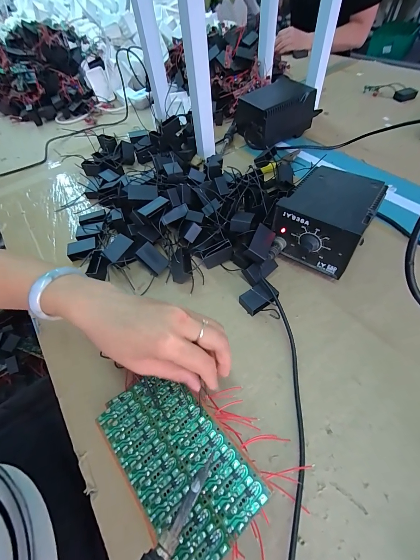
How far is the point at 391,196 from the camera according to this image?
46.7cm

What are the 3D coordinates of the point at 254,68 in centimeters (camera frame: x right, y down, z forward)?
(12.3, -57.9, 68.9)

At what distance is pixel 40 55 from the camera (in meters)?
0.804

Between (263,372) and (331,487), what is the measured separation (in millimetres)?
118

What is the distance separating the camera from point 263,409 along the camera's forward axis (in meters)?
0.276

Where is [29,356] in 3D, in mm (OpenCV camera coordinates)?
(-540, 231, 754)

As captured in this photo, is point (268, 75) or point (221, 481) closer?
point (221, 481)

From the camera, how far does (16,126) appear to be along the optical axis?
785mm

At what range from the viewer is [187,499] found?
0.611ft

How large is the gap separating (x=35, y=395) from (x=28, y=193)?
52.8cm

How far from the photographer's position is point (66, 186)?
0.560m

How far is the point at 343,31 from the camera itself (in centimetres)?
100.4

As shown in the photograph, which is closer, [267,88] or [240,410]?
[240,410]

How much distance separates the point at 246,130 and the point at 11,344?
87.4cm

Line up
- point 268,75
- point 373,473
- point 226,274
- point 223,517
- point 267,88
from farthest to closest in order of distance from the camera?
point 268,75 > point 267,88 > point 226,274 > point 373,473 > point 223,517

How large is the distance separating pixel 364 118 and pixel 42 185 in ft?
2.731

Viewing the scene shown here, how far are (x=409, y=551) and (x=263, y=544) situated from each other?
0.119m

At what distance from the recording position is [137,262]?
0.412 meters

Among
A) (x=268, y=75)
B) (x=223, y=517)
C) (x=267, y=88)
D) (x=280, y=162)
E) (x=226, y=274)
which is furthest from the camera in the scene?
(x=268, y=75)

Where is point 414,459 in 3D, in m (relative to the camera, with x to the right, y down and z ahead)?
(0.197, 0.173, 0.243)

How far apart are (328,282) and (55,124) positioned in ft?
2.991

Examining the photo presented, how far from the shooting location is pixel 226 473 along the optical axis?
0.740 ft

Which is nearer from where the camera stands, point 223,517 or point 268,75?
point 223,517
